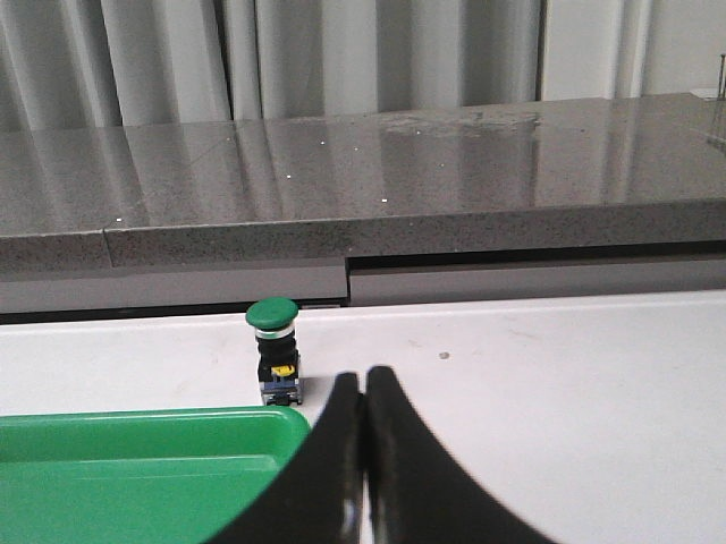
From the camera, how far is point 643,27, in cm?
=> 100.3 centimeters.
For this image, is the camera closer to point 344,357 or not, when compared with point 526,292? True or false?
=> True.
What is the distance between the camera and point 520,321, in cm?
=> 51.9 centimeters.
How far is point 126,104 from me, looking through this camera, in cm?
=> 108.5 centimeters.
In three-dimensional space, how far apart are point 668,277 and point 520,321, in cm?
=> 15.9 centimeters.
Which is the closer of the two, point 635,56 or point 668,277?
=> Point 668,277.
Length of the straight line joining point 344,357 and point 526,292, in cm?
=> 20.2 centimeters.
